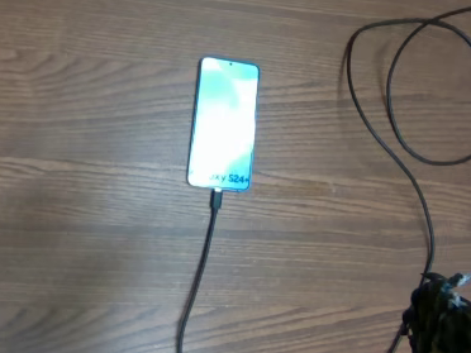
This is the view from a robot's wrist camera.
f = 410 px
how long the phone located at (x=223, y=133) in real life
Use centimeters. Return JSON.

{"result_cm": 15.6}

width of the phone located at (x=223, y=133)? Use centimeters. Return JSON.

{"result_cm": 7.4}

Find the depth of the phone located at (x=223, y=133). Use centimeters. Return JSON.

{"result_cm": 49.0}

